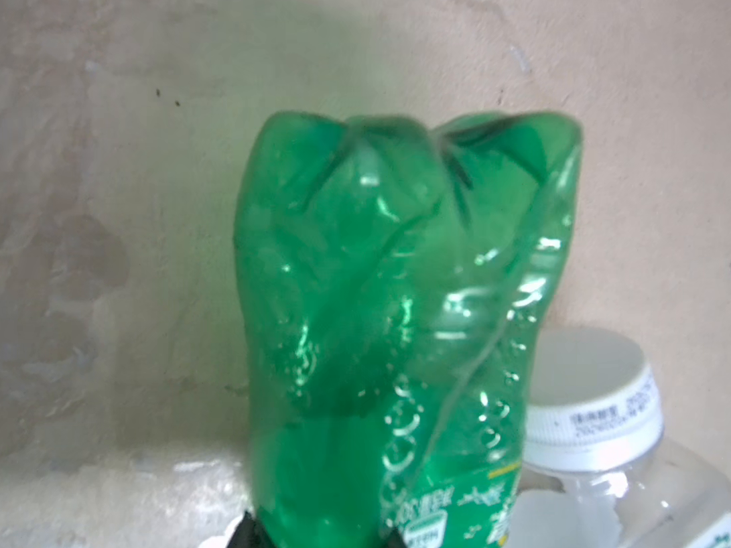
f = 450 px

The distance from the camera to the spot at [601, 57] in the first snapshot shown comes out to 5.9 inches.
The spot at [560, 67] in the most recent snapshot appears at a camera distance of 5.6 inches.
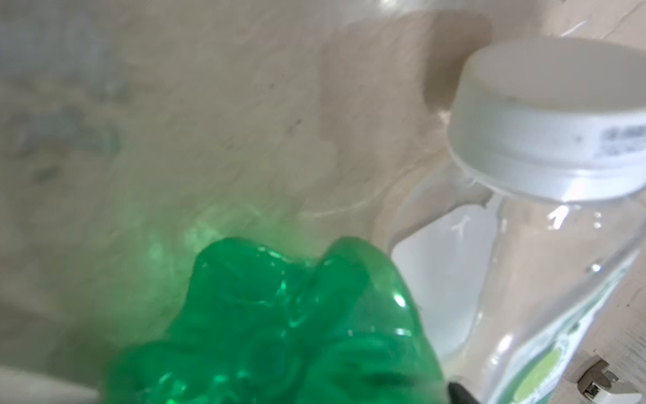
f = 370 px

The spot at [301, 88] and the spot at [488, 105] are 1.4 inches apart.
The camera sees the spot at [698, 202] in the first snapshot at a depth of 6.8 inches.
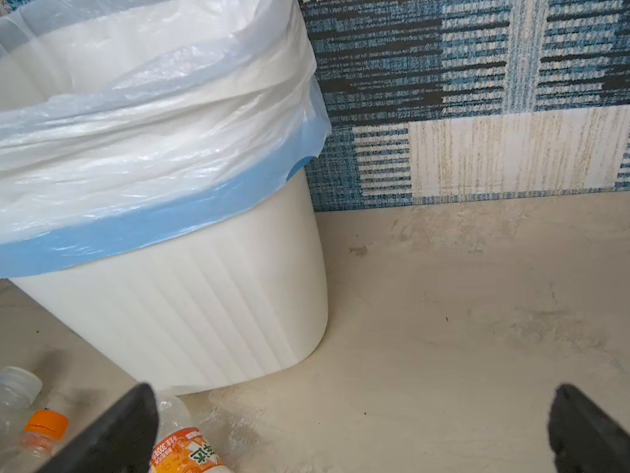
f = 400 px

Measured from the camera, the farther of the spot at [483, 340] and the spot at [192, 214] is the spot at [483, 340].
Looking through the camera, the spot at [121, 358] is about 14.3 inches away.
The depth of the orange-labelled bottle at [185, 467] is 12.8 inches.
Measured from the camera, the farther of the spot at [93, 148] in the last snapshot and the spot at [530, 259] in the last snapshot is the spot at [530, 259] in the last snapshot.
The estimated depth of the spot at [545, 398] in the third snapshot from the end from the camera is 4.5 inches.
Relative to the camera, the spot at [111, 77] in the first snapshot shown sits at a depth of 3.8 inches.
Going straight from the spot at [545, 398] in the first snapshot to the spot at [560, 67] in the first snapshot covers 3.6 inches.
